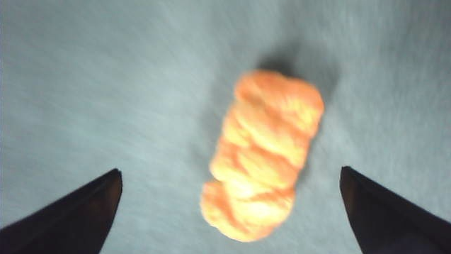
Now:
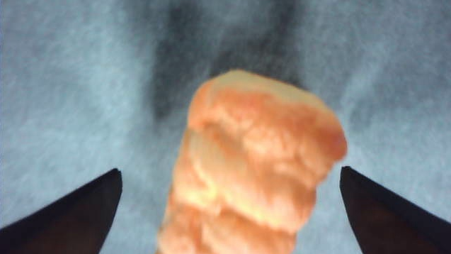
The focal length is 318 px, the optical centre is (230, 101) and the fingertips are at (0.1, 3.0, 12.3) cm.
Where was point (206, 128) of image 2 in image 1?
[245, 95]
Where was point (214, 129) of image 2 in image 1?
[250, 95]
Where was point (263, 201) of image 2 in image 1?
[273, 131]
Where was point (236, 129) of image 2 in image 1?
[262, 93]
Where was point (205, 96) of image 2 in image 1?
[247, 79]
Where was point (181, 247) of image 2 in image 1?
[224, 163]
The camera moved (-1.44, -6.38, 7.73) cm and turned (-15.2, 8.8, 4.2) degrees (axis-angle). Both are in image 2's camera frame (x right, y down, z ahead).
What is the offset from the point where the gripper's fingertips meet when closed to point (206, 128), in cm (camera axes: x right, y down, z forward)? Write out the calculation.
Same point in image 1: (245, 95)
Lens distortion: small
With the camera's turn undone = (245, 95) rotated by (15.2, -8.8, -4.2) degrees = (192, 8)
Parallax in y = 8 − 128 = -120 px
Pixels from centre = 8 − 101 = -93 px
Depth = (focal length × move down − pixels from centre × move ahead) / parallax = (318 × (-6.38) − (-93) × 7.73) / (-120) = (-2028.84 − (-718.89)) / (-120) = -1309.95 / (-120) = 10.9 cm
Right of the camera = (x − centre x) × depth / focal length = (206 − 230) × 10.9 / 318 = -0.8 cm
Down from the camera = (y − centre y) × depth / focal length = (128 − 101) × 10.9 / 318 = 0.9 cm
Offset = (right, down, depth) − fingertips = (-0.8, 0.9, 10.9) − (0.1, 3.0, 12.3) = (-0.9, -2.1, -1.4) cm
Between the fingers? no
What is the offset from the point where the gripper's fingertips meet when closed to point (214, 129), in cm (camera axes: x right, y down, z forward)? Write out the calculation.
Same point in image 1: (250, 95)
Lens distortion: small
With the camera's turn undone = (250, 95) rotated by (15.2, -8.8, -4.2) degrees = (197, 8)
Parallax in y = 8 − 129 = -121 px
Pixels from centre = 8 − 101 = -93 px
Depth = (focal length × move down − pixels from centre × move ahead) / parallax = (318 × (-6.38) − (-93) × 7.73) / (-121) = (-2028.84 − (-718.89)) / (-121) = -1309.95 / (-121) = 10.8 cm
Right of the camera = (x − centre x) × depth / focal length = (214 − 230) × 10.8 / 318 = -0.5 cm
Down from the camera = (y − centre y) × depth / focal length = (129 − 101) × 10.8 / 318 = 1.0 cm
Offset = (right, down, depth) − fingertips = (-0.5, 1.0, 10.8) − (0.1, 3.0, 12.3) = (-0.6, -2.0, -1.5) cm
Between the fingers? no
